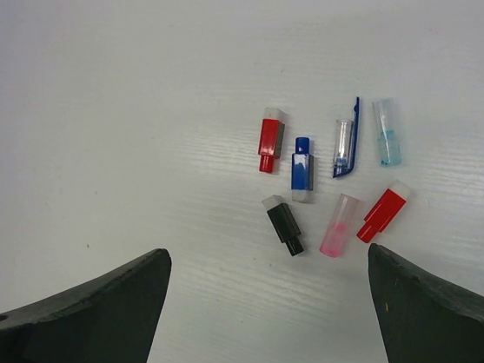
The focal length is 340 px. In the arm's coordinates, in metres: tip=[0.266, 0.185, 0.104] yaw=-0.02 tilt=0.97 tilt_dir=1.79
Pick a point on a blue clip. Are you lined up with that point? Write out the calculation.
Blue clip: at (344, 160)
Going straight down, the gripper lands at: (310, 247)
Error right in the picture ≈ 0.025 m
Error up in the picture ≈ 0.053 m
Picture right, in the arm's axes = (cos(yaw), sin(yaw)) = (cos(-0.02), sin(-0.02)) = (1.000, -0.020)
Picture up, in the arm's axes = (-sin(yaw), cos(yaw)) = (0.020, 1.000)
Move = error right · picture right + error up · picture up = 0.025 · (1.000, -0.020) + 0.053 · (0.020, 1.000) = (0.026, 0.052) m
Goal = tip + move = (0.266, 0.185) + (0.026, 0.052) = (0.292, 0.237) m
Length of the move = √(0.026² + 0.052²) = 0.058 m
Lined up (within 0.02 m)? 0.058 ≥ 0.02, so no
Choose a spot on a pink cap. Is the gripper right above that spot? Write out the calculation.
Pink cap: at (333, 243)
Going straight down, the gripper lands at: (310, 247)
Error right in the picture ≈ 0.017 m
Error up in the picture ≈ 0.002 m
Picture right, in the arm's axes = (cos(yaw), sin(yaw)) = (cos(-0.02), sin(-0.02)) = (1.000, -0.020)
Picture up, in the arm's axes = (-sin(yaw), cos(yaw)) = (0.020, 1.000)
Move = error right · picture right + error up · picture up = 0.017 · (1.000, -0.020) + 0.002 · (0.020, 1.000) = (0.017, 0.002) m
Goal = tip + move = (0.266, 0.185) + (0.017, 0.002) = (0.283, 0.187) m
Length of the move = √(0.017² + 0.002²) = 0.017 m
Lined up (within 0.02 m)? 0.017 < 0.02, so yes
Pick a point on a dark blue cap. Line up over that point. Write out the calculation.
Dark blue cap: at (301, 142)
Going straight down, the gripper lands at: (310, 247)
Error right in the picture ≈ 0.000 m
Error up in the picture ≈ 0.065 m
Picture right, in the arm's axes = (cos(yaw), sin(yaw)) = (cos(-0.02), sin(-0.02)) = (1.000, -0.020)
Picture up, in the arm's axes = (-sin(yaw), cos(yaw)) = (0.020, 1.000)
Move = error right · picture right + error up · picture up = 0.000 · (1.000, -0.020) + 0.065 · (0.020, 1.000) = (0.001, 0.065) m
Goal = tip + move = (0.266, 0.185) + (0.001, 0.065) = (0.267, 0.250) m
Length of the move = √(0.001² + 0.065²) = 0.065 m
Lined up before the move (within 0.02 m)? 0.065 ≥ 0.02, so no
